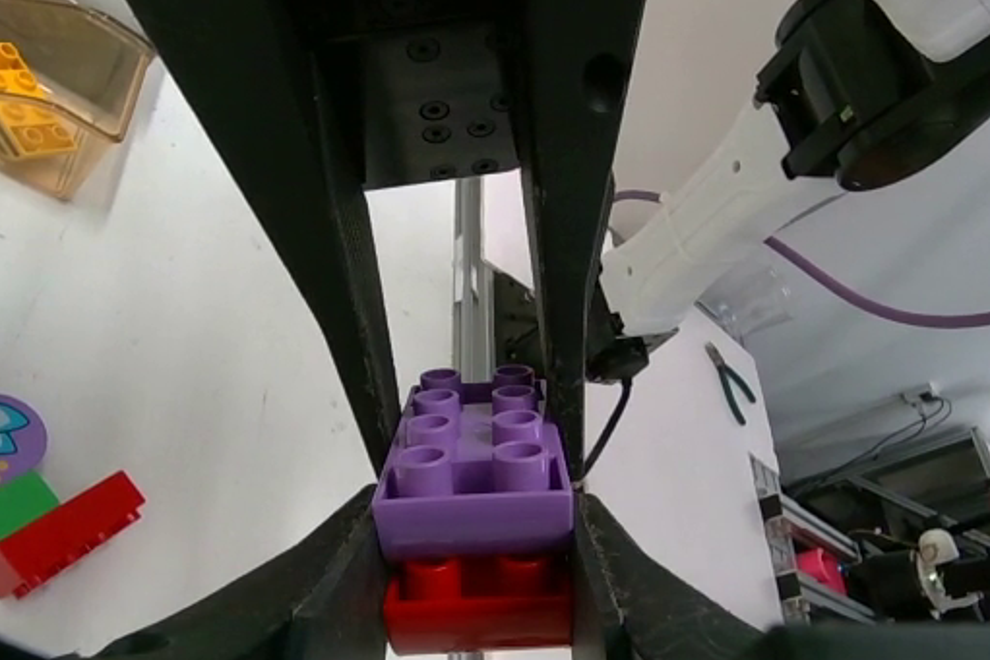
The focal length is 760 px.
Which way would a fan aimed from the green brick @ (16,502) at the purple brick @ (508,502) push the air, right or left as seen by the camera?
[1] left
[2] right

[2]

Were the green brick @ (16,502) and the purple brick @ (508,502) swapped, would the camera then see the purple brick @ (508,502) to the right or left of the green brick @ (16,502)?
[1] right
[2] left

[2]

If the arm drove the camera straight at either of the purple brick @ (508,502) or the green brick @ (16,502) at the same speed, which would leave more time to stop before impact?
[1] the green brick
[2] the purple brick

[1]

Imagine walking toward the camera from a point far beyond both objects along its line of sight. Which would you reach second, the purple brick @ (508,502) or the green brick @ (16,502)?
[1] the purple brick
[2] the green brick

[1]

